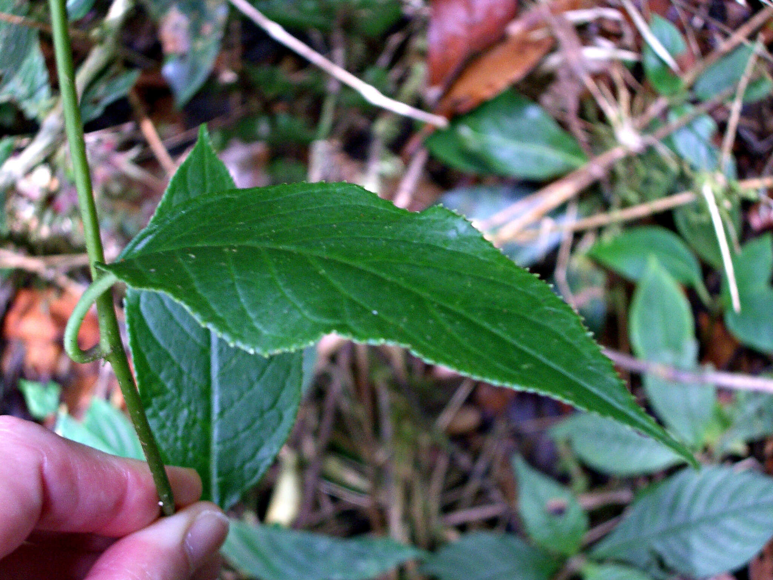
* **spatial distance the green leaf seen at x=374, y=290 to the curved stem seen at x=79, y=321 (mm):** 49
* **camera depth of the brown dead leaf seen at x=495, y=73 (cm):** 30.3
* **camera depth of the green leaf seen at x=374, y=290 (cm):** 12.9
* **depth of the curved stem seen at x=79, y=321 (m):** 0.128
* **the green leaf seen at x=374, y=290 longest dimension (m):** 0.099
